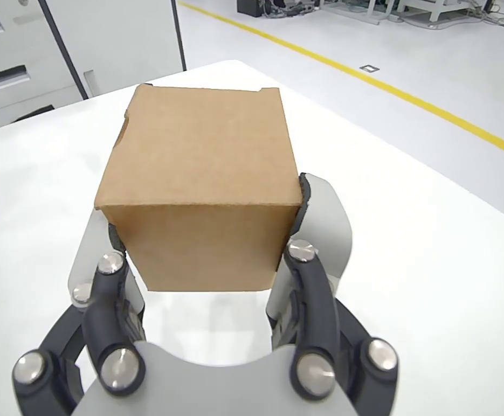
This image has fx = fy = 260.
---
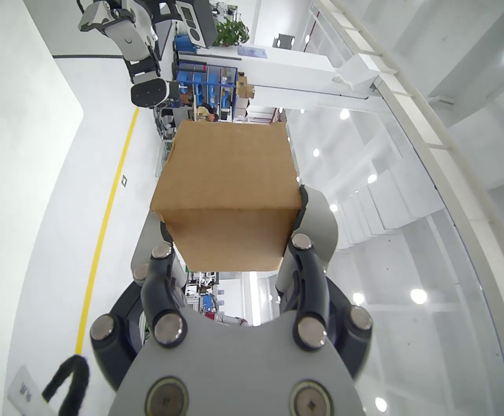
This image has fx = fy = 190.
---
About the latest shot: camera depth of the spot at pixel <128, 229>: 97.4 inches
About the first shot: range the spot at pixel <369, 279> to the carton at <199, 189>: 9.4 inches
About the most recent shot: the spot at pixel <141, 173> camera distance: 111.9 inches
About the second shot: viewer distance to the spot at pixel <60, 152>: 21.9 inches
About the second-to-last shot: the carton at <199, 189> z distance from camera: 3.8 inches
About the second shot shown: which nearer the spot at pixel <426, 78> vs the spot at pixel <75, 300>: the spot at pixel <75, 300>
